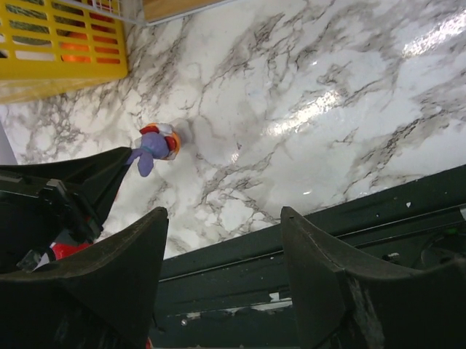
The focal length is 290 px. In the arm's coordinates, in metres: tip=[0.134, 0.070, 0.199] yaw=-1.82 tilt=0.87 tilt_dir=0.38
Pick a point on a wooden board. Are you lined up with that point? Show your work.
Wooden board: at (167, 10)
Spot straight below the gripper: (331, 162)
Offset right in the picture ~ -0.211 m
Offset up in the picture ~ 0.184 m
Picture right, in the arm's axes = (cos(yaw), sin(yaw)) = (cos(-1.82), sin(-1.82)) = (-0.247, -0.969)
Picture up, in the arm's axes = (-sin(yaw), cos(yaw)) = (0.969, -0.247)
Move = offset right * picture right + offset up * picture up = -0.211 * (-0.247, -0.969) + 0.184 * (0.969, -0.247) = (0.230, 0.159) m
Target = tip + move = (0.134, 0.070) + (0.230, 0.159) = (0.364, 0.229) m
Length of the move = sqrt(0.230**2 + 0.159**2) = 0.280 m
Lined up (within 0.02 m)? 0.280 >= 0.02, so no
